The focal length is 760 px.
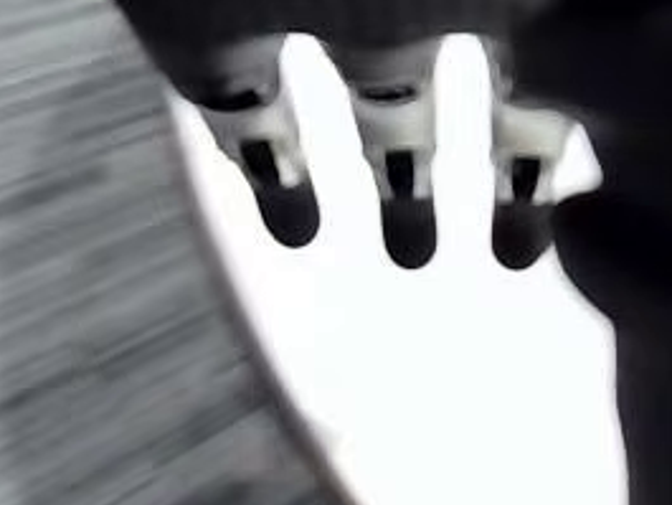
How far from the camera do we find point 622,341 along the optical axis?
8.0 centimetres

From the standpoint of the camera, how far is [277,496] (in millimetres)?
603

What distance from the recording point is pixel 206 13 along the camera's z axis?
84 millimetres

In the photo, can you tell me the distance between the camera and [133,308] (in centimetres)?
62.4

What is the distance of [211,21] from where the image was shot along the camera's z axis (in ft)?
0.278

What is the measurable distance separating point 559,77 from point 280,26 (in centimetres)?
2.9

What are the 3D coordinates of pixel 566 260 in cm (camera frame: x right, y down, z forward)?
(2.6, 0.1, 8.5)

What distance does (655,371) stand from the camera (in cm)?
7.7

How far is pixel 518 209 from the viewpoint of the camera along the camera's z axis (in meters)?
0.152

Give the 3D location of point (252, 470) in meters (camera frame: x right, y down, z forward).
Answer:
(-0.067, 0.175, 0.606)

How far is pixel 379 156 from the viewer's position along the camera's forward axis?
147 mm

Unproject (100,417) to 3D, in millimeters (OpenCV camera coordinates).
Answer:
(-177, 126, 591)

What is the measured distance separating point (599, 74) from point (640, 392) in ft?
0.112

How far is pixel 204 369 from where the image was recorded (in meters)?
0.622
